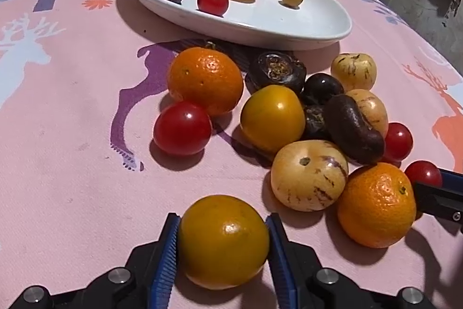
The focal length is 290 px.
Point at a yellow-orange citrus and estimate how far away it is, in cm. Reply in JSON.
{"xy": [223, 242], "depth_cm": 9.6}
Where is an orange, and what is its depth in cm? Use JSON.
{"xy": [377, 206], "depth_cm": 12.6}
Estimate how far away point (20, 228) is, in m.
0.107
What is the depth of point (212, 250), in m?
0.095
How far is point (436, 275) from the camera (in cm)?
13.7
